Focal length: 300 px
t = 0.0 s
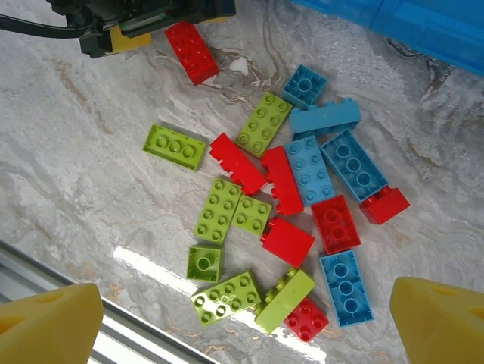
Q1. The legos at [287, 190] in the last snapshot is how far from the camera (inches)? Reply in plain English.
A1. The depth at the legos at [287, 190] in the last snapshot is 10.7 inches.

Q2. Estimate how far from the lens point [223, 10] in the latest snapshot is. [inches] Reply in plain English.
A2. Point [223, 10] in the latest snapshot has a depth from the camera of 9.0 inches.

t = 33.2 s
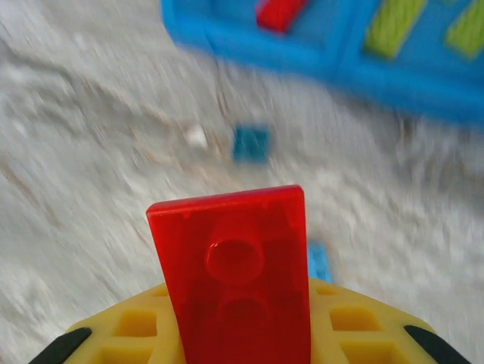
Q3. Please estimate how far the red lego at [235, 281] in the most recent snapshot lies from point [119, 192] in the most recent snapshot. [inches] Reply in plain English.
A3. Measured point to point, the red lego at [235, 281] in the most recent snapshot and point [119, 192] in the most recent snapshot are 10.4 inches apart.

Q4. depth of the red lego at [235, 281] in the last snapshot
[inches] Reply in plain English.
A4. Measured from the camera, the red lego at [235, 281] in the last snapshot is 2.4 inches away.

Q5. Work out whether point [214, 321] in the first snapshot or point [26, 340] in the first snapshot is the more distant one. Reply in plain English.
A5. Between point [214, 321] in the first snapshot and point [26, 340] in the first snapshot, the more distant from the lens is point [214, 321] in the first snapshot.

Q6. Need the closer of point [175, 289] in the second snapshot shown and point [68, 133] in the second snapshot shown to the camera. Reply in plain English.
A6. When point [175, 289] in the second snapshot shown and point [68, 133] in the second snapshot shown are compared by distance to the camera, the closer is point [175, 289] in the second snapshot shown.

